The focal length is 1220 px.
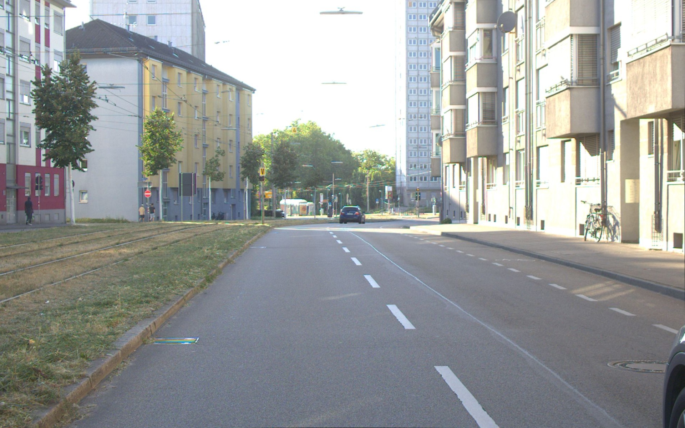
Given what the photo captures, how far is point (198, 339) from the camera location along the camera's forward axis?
1285 cm

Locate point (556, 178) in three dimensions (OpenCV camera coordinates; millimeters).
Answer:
(7443, -1054, 42056)

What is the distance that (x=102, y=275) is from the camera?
21819 mm

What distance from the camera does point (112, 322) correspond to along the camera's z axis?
1258cm

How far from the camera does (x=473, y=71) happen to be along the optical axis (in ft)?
207

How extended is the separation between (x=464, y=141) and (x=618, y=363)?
5232 centimetres

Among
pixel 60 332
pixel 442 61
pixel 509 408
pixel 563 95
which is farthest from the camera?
pixel 442 61

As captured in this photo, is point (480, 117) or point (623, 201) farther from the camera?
point (480, 117)

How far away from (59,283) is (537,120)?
27.9m

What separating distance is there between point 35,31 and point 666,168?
5944 centimetres

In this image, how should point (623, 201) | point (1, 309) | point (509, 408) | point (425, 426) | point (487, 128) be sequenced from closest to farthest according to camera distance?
point (425, 426), point (509, 408), point (1, 309), point (623, 201), point (487, 128)

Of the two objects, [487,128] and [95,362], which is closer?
[95,362]

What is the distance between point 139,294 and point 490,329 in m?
5.40

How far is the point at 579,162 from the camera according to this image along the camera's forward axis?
3844cm

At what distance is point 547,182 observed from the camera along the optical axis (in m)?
43.5

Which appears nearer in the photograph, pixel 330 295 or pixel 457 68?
pixel 330 295

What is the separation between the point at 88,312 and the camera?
47.0ft

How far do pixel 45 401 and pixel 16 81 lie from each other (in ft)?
233

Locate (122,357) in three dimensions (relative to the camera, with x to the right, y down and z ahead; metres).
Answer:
(-1.86, 1.26, 10.46)

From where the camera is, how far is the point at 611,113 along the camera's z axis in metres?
33.3

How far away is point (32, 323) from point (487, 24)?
1620 inches

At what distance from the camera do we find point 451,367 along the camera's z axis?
1054 centimetres

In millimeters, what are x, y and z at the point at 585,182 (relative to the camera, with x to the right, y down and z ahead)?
(7443, -830, 37009)
